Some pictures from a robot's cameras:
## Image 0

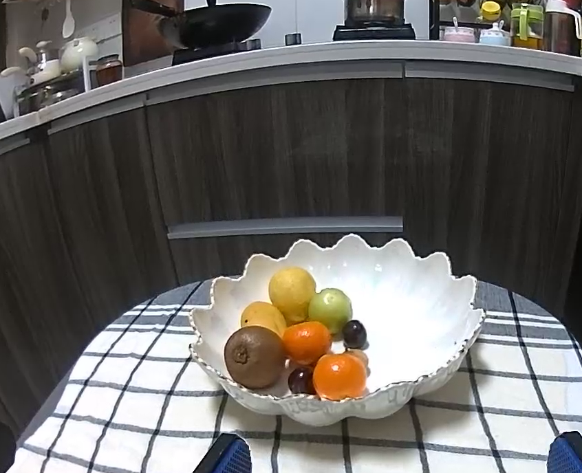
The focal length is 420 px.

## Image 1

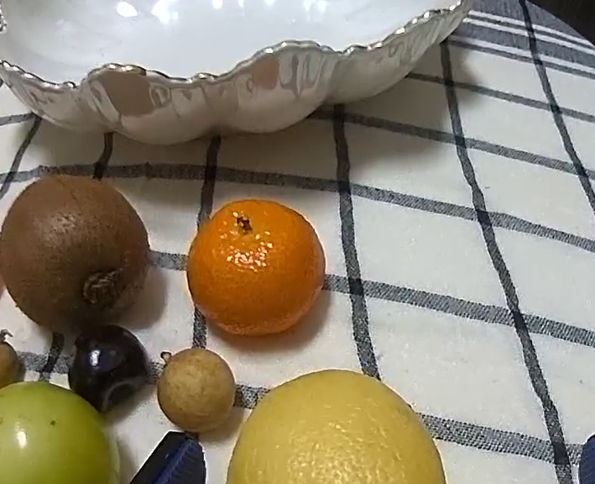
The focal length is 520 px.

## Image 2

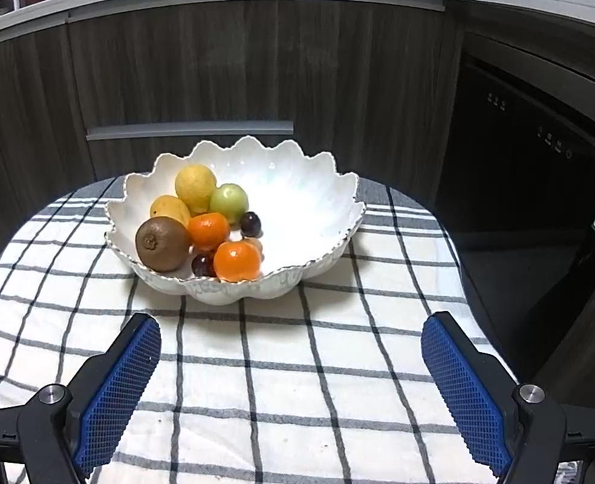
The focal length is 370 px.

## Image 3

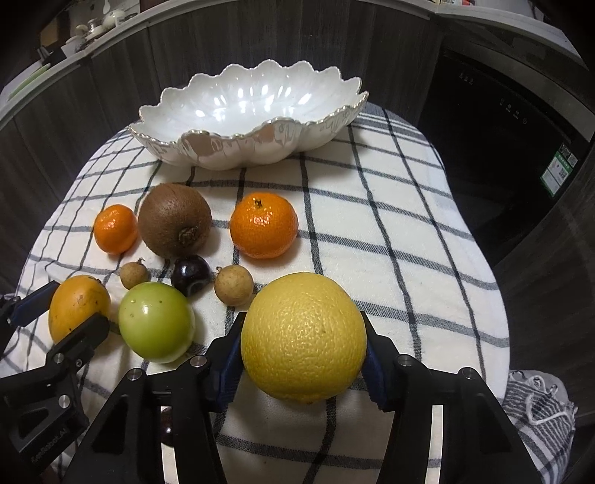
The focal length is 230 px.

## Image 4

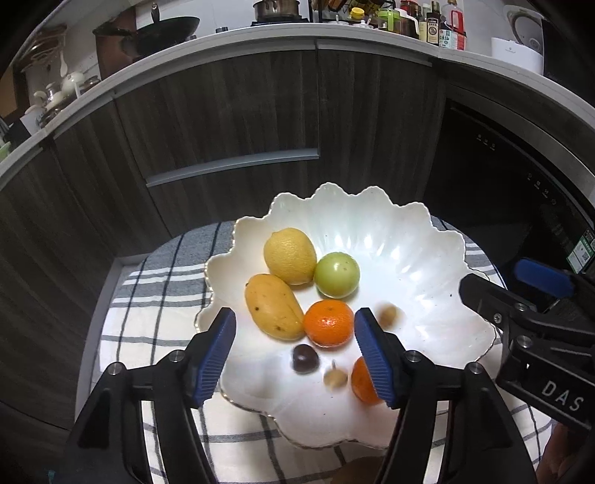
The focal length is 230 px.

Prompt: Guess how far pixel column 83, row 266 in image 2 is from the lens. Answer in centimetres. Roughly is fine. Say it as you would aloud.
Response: Thirty-nine centimetres

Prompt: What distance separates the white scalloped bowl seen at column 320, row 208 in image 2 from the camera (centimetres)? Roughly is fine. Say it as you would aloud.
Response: Forty-five centimetres

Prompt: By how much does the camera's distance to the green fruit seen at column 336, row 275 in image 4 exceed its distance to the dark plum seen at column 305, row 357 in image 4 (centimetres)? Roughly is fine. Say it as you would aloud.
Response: Four centimetres

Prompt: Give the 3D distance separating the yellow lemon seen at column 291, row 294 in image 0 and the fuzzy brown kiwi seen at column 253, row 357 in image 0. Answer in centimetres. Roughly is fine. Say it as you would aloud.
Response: Twelve centimetres

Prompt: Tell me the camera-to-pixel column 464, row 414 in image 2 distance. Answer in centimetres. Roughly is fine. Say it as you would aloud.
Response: Eight centimetres

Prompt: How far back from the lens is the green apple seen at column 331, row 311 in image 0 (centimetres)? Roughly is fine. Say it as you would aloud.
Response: Forty-three centimetres

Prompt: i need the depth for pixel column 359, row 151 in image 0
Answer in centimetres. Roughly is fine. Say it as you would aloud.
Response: Eighty-nine centimetres

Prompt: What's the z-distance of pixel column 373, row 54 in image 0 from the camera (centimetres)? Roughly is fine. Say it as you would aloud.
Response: Seventy-nine centimetres

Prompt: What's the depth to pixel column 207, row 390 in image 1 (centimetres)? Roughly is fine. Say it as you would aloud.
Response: Fifteen centimetres

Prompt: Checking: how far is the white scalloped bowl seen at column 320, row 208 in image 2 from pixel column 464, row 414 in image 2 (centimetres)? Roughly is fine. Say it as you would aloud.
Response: Thirty-eight centimetres

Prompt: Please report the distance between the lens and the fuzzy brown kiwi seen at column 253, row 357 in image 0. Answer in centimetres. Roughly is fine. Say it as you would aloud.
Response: Thirty-five centimetres

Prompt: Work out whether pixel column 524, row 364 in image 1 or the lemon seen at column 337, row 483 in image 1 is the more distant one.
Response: Pixel column 524, row 364 in image 1

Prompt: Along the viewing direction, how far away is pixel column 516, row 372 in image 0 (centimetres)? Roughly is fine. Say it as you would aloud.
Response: Thirty-five centimetres

